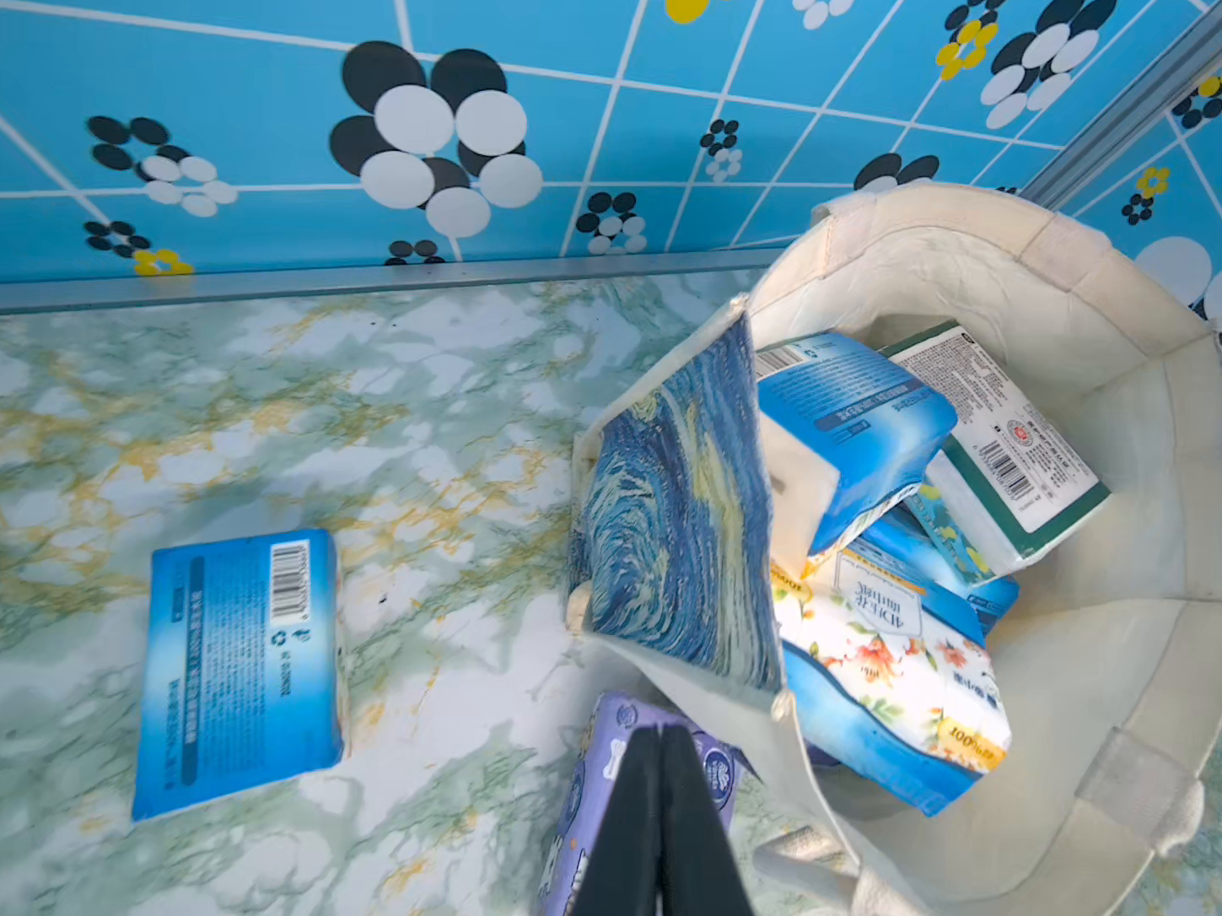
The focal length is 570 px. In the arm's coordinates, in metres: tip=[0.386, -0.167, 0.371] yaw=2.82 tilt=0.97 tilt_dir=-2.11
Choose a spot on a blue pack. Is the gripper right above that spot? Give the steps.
Blue pack: at (241, 670)
Going straight down, the gripper lands at: (501, 747)
Gap right in the image: about -0.152 m
Gap up in the image: about 0.038 m
Image right, in the arm's axes = (cos(yaw), sin(yaw)) = (cos(2.82), sin(2.82)) = (-0.949, 0.316)
Image up, in the arm's axes = (-sin(yaw), cos(yaw)) = (-0.316, -0.949)
Move = gap right * image right + gap up * image up = -0.152 * (-0.949, 0.316) + 0.038 * (-0.316, -0.949) = (0.132, -0.084) m
Goal = tip + move = (0.386, -0.167) + (0.132, -0.084) = (0.518, -0.251) m
Distance to move = sqrt(0.132^2 + (-0.084)^2) = 0.156 m
Lined up (within 0.02 m)? 0.156 >= 0.02, so no
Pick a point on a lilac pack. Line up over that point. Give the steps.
Lilac pack: at (582, 821)
Going straight down, the gripper lands at: (501, 747)
Gap right in the image: about -0.015 m, after correcting for the viewing angle (in raw pixels, the point is right of the landing spot)
Gap up in the image: about -0.007 m
Image right, in the arm's axes = (cos(yaw), sin(yaw)) = (cos(2.82), sin(2.82)) = (-0.949, 0.316)
Image up, in the arm's axes = (-sin(yaw), cos(yaw)) = (-0.316, -0.949)
Move = gap right * image right + gap up * image up = -0.015 * (-0.949, 0.316) + (-0.007) * (-0.316, -0.949) = (0.016, 0.002) m
Goal = tip + move = (0.386, -0.167) + (0.016, 0.002) = (0.402, -0.165) m
Distance to move = sqrt(0.016^2 + 0.002^2) = 0.016 m
Lined up to begin with (within 0.02 m)? 0.016 < 0.02, so yes
